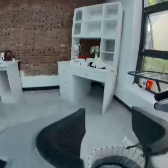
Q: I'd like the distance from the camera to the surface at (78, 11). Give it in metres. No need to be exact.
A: Roughly 1.42 m.
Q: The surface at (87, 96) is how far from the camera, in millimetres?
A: Roughly 1956 mm.
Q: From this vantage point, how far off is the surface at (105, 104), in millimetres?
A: Roughly 1377 mm.
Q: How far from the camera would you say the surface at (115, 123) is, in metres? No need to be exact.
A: Roughly 1.18 m.
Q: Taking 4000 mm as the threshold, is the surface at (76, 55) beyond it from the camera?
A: No.
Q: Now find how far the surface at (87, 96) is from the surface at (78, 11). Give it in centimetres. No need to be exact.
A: Roughly 190 cm.
